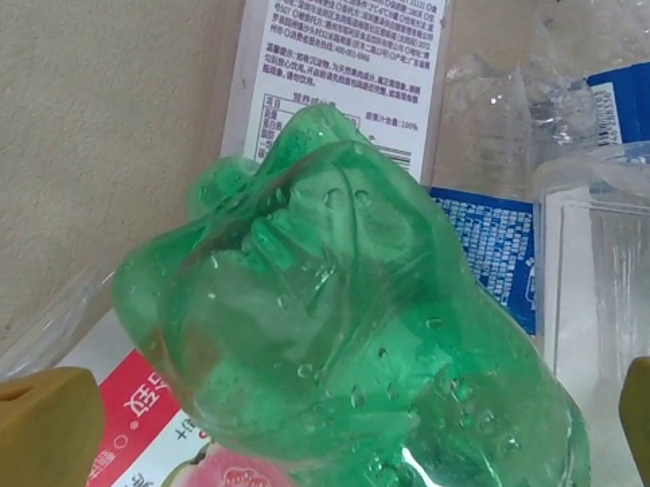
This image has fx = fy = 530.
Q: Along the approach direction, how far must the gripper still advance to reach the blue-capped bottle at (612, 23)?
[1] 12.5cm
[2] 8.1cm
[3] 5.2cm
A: 1
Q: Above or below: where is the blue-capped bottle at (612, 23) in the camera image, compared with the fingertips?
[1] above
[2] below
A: 1
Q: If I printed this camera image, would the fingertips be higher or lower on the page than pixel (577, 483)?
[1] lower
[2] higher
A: 2
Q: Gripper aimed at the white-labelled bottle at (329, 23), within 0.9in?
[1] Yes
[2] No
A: 2
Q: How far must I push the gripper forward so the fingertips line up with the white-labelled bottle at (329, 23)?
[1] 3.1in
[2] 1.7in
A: 1
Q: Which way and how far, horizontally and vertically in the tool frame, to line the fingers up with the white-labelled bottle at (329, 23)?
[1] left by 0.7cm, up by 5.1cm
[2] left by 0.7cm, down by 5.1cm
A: 1
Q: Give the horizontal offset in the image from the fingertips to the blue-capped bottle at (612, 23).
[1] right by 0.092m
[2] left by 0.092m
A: 1
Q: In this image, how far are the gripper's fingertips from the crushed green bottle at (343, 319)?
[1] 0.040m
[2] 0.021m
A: 2
